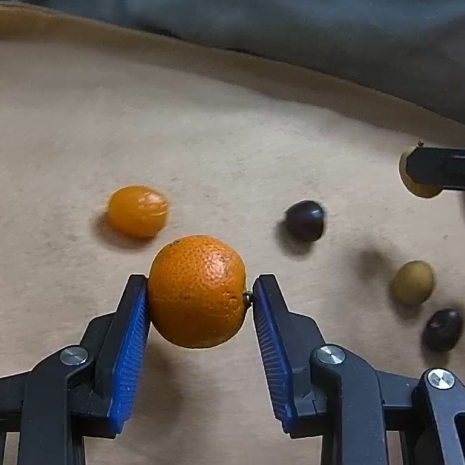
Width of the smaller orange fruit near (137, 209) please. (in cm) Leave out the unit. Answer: 3
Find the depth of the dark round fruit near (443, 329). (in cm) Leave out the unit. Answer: 16
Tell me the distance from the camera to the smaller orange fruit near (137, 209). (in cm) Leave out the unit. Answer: 16
